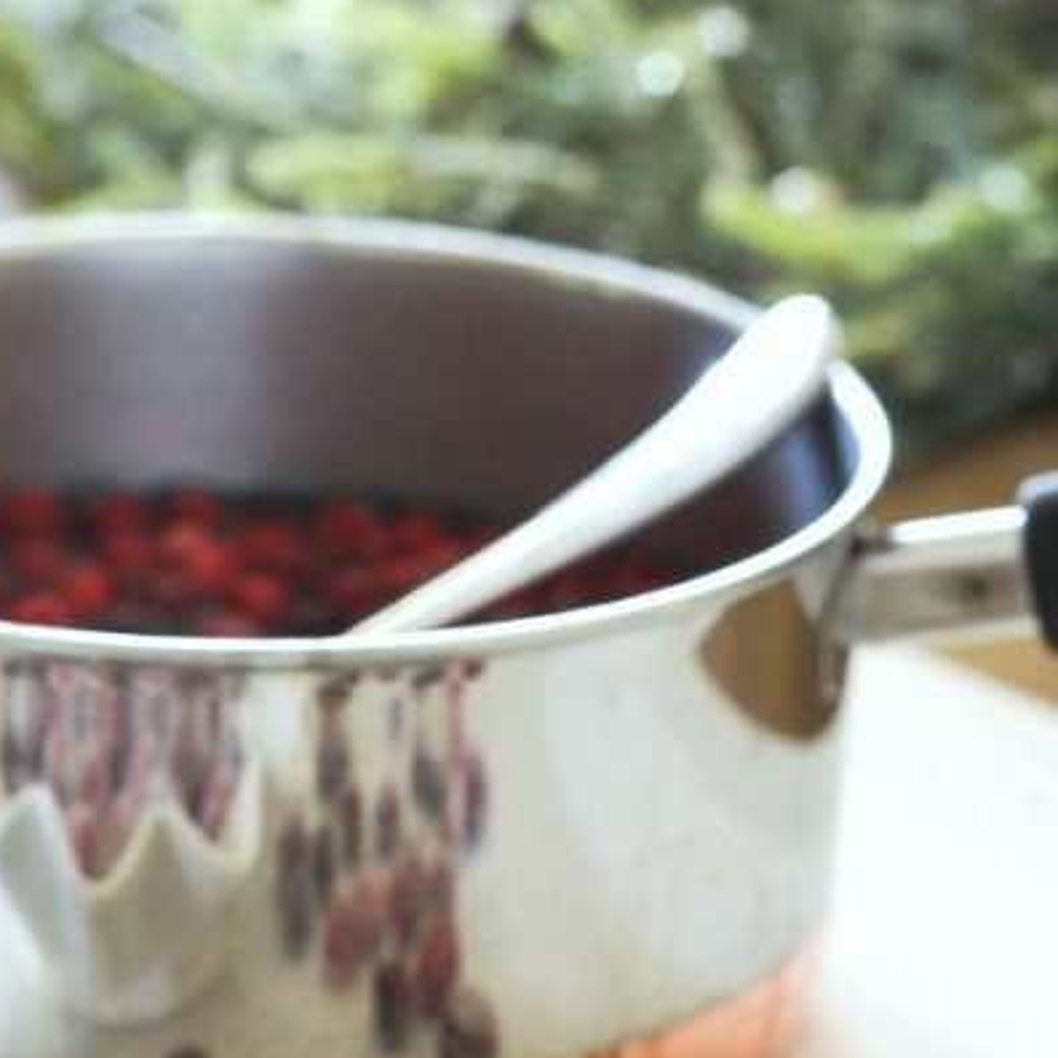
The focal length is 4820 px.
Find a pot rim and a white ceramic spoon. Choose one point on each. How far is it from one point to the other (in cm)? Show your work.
Pot rim: at (263, 650), depth ≈ 63.0 cm
White ceramic spoon: at (642, 468), depth ≈ 70.1 cm
Offset across the image ≈ 6.5 cm
Depth offset = 70.1 - 63.0 = 7.1 cm
Distance = √(offset across the image² + depth offset²) = √(6.5² + 7.1²) = 9.6 cm
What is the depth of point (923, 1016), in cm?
75.9
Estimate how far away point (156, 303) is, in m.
0.788
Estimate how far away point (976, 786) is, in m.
0.832
